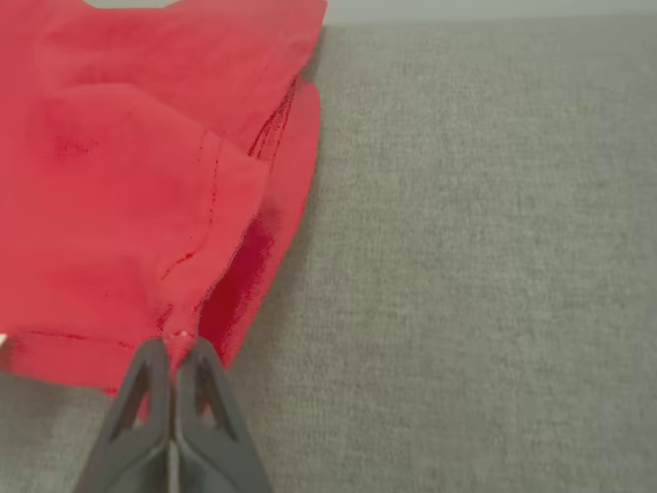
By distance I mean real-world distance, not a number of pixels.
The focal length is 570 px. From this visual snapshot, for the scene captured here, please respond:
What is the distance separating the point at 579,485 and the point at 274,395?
8.0 cm

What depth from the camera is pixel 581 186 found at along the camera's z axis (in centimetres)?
23.1

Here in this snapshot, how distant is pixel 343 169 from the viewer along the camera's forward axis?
0.240m

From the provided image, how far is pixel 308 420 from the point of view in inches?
6.21

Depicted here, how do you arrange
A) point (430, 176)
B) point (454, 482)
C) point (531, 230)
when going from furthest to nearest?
point (430, 176), point (531, 230), point (454, 482)

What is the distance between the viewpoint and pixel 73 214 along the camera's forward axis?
0.580ft

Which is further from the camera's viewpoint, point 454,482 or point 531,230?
point 531,230

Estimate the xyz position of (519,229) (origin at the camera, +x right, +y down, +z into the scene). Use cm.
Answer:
(6.3, -0.5, 21.4)

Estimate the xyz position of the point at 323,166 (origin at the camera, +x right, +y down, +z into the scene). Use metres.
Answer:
(-0.003, -0.032, 0.241)

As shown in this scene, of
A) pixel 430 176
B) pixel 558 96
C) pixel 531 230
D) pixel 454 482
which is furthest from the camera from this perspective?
pixel 558 96

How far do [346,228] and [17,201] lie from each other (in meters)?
0.117

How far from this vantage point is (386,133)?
0.842ft

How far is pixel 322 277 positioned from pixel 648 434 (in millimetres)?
99

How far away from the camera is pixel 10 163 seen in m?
0.198

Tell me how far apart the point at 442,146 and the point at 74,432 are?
0.586ft

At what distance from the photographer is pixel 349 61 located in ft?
0.963

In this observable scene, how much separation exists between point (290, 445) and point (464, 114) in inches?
6.65

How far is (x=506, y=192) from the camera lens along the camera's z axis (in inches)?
9.00

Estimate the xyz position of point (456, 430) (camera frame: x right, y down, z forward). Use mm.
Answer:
(34, 49, 158)

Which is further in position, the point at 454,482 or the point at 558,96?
the point at 558,96

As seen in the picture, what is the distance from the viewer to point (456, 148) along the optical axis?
0.248m

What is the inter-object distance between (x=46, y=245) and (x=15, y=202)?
3.1cm
